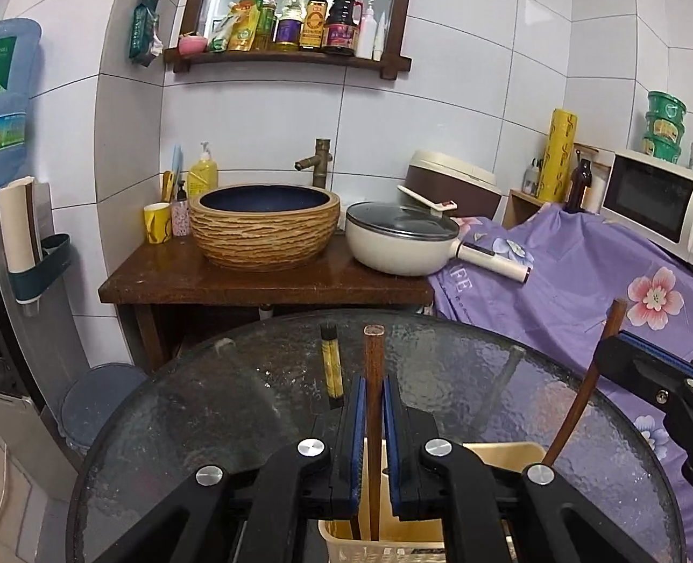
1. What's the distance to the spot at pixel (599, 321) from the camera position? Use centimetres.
63.3 cm.
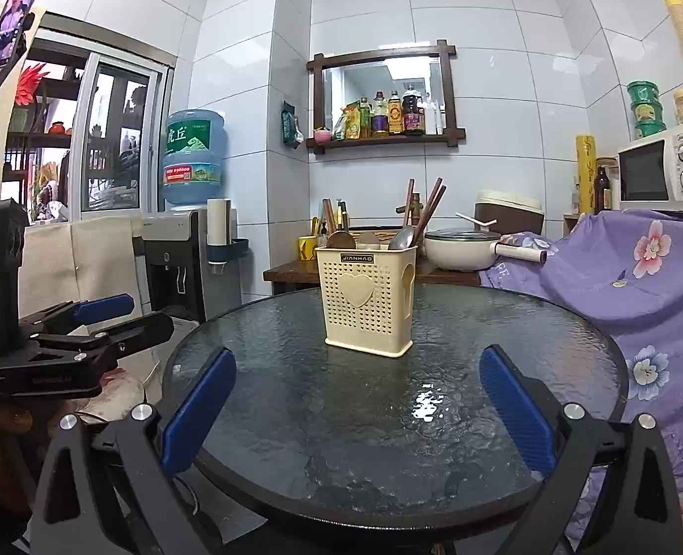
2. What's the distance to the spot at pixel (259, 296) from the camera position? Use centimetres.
127.7 cm.
